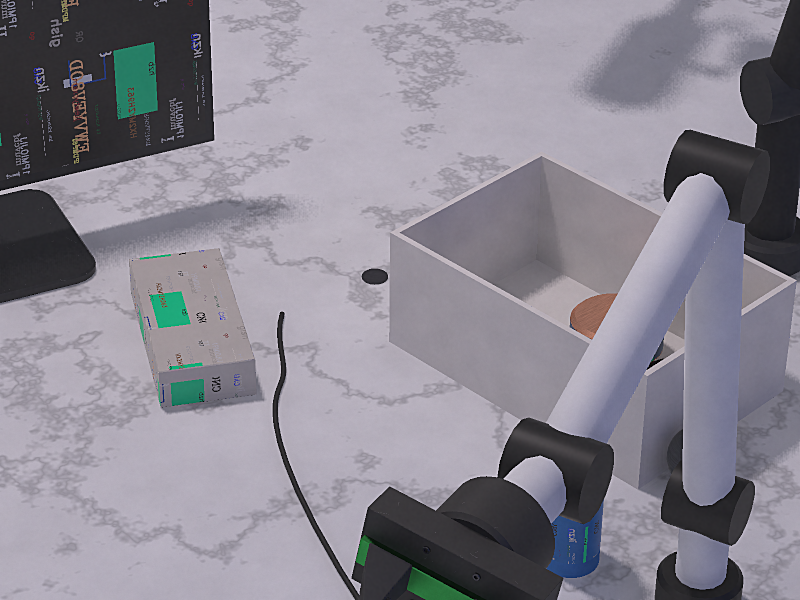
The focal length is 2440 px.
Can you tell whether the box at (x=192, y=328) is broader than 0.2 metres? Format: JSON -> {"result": false}
